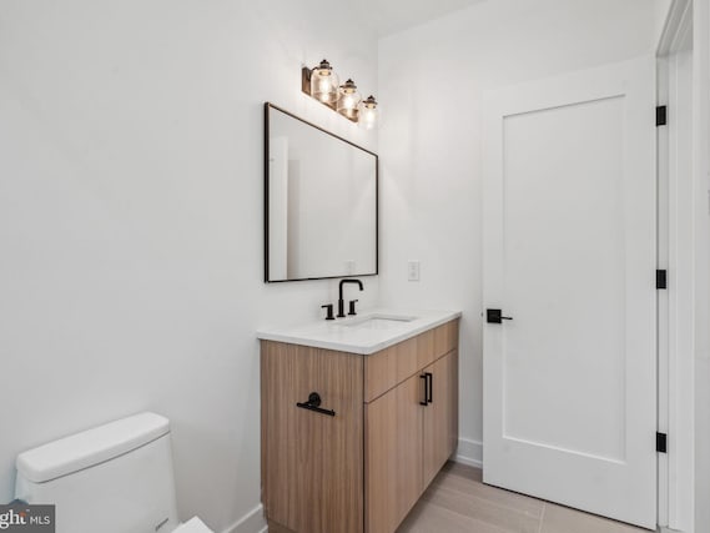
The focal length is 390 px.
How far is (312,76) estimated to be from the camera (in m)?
1.98

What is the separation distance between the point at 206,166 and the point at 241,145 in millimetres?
209

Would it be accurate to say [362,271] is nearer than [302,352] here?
No

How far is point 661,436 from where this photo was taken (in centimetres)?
175

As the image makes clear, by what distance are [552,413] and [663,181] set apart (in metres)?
1.24

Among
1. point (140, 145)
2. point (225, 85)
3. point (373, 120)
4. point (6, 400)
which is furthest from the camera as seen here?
point (373, 120)

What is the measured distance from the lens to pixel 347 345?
1.45m

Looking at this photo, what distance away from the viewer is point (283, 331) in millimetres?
1726

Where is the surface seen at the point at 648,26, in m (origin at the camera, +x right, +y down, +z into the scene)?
(1.43, -1.17, 1.87)

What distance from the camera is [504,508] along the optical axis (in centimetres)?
191

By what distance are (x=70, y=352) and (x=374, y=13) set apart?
2.40m

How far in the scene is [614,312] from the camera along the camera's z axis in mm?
1849

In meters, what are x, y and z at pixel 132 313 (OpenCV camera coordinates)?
(-0.71, 0.15, 1.28)

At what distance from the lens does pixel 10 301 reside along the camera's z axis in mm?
1025

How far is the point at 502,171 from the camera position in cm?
210

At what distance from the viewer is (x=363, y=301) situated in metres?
2.46

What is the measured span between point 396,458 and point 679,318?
4.61 ft

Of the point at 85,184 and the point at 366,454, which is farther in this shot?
the point at 366,454

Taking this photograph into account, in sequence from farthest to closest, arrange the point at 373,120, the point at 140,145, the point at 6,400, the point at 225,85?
1. the point at 373,120
2. the point at 225,85
3. the point at 140,145
4. the point at 6,400

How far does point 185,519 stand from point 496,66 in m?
2.66

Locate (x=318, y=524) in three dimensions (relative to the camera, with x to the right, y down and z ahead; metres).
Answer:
(-0.14, 1.01, 1.54)

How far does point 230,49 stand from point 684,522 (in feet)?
9.27

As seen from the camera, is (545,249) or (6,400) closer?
(6,400)
